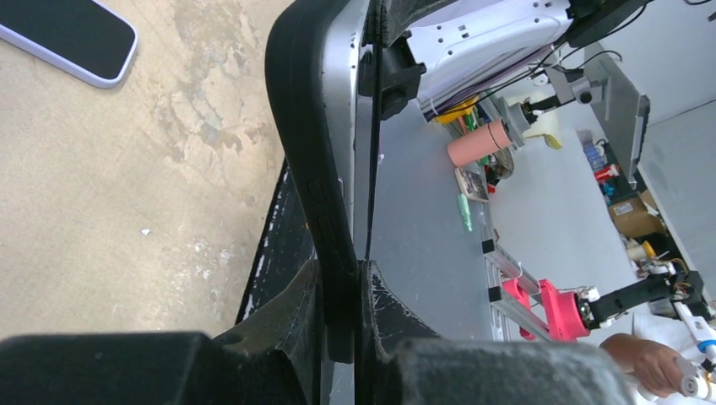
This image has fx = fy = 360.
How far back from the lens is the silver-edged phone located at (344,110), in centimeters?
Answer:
~7.7 centimeters
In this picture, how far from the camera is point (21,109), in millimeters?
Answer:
~247 millimeters
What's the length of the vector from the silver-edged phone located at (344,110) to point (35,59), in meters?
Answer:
~0.314 meters
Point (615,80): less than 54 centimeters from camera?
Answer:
No
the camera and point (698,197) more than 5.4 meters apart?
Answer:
No
